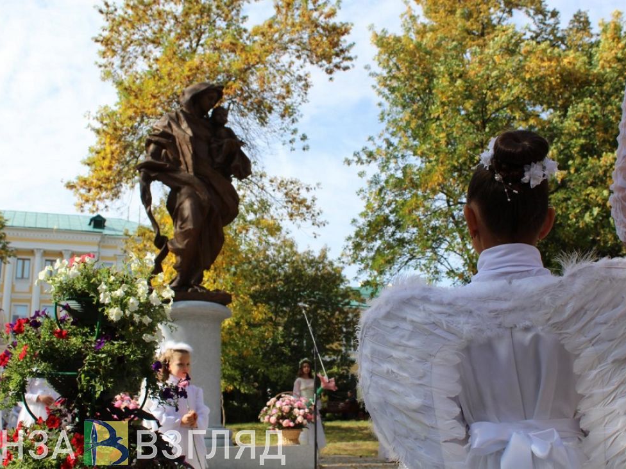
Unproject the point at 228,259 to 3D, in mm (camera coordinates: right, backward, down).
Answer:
(-2029, -18046, 594)

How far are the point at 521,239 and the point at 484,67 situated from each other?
14367 mm

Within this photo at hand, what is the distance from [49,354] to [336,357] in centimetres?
2786

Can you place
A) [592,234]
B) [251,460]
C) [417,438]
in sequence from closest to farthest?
[417,438] < [251,460] < [592,234]

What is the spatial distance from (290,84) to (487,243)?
1707 centimetres

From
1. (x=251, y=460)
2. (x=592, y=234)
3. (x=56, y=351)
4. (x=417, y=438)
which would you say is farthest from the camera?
(x=592, y=234)

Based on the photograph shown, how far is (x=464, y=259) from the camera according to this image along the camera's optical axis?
15861 millimetres

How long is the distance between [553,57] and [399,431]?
14897mm

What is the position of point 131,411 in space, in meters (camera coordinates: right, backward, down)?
(-1.09, -4.49, 1.06)

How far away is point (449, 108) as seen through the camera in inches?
620

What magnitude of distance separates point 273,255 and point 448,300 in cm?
3299

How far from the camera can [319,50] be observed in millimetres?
18412

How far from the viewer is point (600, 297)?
1860mm

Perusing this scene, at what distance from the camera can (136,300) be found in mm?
4459

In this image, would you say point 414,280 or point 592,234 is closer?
point 414,280

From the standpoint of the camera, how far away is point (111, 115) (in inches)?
687

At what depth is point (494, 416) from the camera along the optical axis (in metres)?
1.86

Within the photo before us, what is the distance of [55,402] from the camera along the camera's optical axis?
4.58 meters

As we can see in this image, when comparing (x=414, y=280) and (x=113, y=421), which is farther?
(x=113, y=421)

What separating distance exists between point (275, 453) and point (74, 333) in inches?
197

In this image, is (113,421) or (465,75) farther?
(465,75)

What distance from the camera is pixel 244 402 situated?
29.7 metres

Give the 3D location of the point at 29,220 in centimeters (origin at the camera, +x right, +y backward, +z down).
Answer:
(-2145, -5658, -104)
